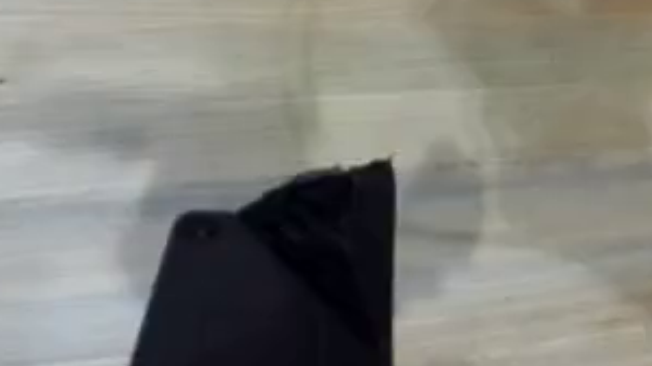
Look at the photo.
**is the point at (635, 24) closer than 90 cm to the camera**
Yes.

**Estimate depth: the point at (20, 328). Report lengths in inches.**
17 in.

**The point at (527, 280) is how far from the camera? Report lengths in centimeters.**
50 cm.

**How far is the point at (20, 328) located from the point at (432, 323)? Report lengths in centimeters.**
23 cm.

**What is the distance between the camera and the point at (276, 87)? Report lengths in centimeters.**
46 cm.

